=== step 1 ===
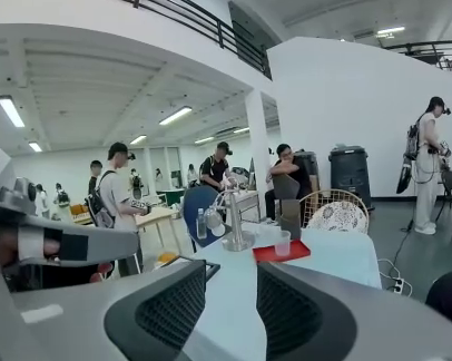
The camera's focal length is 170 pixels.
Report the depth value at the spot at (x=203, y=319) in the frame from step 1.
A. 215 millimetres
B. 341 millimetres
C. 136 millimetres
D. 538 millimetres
B. 341 millimetres
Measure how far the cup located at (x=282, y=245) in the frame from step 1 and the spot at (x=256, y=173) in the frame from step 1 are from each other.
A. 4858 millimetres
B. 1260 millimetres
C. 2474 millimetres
C. 2474 millimetres
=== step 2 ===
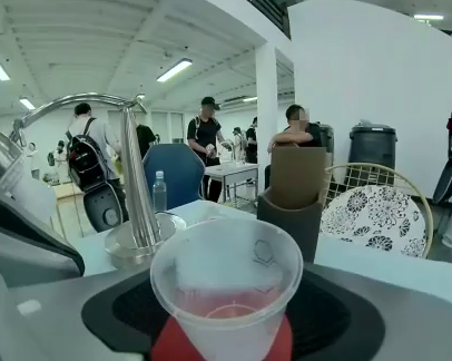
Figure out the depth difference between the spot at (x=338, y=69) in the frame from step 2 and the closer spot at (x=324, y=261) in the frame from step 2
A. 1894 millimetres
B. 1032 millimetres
A. 1894 millimetres
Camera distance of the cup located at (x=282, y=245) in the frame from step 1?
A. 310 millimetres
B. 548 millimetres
B. 548 millimetres
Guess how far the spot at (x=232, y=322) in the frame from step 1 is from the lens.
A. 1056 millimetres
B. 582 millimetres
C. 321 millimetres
C. 321 millimetres
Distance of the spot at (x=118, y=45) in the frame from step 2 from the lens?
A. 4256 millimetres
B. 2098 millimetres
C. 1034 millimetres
B. 2098 millimetres
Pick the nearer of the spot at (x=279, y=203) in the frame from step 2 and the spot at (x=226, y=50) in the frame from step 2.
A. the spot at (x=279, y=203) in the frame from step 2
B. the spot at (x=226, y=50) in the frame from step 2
A. the spot at (x=279, y=203) in the frame from step 2
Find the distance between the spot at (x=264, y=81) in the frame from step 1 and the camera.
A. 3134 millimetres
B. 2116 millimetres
A. 3134 millimetres
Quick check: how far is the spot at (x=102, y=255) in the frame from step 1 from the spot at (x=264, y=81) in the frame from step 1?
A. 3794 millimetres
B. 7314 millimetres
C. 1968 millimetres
A. 3794 millimetres
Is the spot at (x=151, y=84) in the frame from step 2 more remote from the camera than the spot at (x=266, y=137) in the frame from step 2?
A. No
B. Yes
B. Yes
